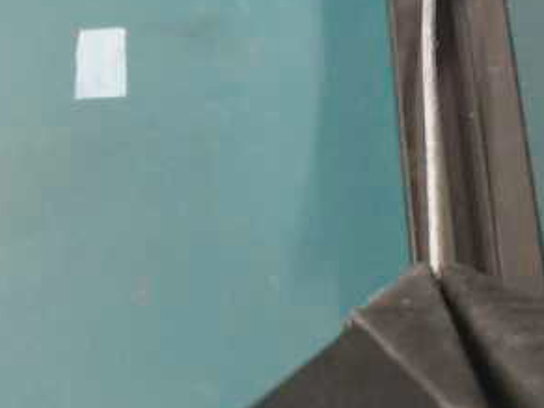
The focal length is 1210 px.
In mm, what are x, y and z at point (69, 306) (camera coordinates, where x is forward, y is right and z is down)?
(226, -38, 19)

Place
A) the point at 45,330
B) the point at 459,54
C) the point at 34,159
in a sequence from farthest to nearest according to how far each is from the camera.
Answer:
the point at 34,159
the point at 45,330
the point at 459,54

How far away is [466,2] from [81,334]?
9.1cm

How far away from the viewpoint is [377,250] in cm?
22.4

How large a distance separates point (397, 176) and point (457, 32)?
0.036 m

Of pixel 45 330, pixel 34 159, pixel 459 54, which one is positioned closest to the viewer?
pixel 459 54

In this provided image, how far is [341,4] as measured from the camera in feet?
0.835

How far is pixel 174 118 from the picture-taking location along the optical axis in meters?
0.245

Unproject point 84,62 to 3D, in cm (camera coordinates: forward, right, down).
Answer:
(25.6, -3.9, -3.0)

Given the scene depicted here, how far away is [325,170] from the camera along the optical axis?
23.4 centimetres

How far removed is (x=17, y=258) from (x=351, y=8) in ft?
0.280

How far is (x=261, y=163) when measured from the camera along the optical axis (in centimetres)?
23.7

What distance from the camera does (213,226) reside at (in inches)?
9.11

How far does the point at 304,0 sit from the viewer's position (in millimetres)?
256

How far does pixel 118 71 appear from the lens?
0.253m

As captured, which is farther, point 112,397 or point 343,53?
point 343,53

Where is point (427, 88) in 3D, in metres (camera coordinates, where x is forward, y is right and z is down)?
(0.190, 0.024, -0.018)

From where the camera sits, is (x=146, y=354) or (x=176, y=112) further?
(x=176, y=112)

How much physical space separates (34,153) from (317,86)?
58 mm

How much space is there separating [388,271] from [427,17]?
0.049m

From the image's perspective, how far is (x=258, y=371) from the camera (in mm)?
215

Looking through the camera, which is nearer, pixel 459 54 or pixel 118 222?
pixel 459 54

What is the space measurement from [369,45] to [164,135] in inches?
1.79
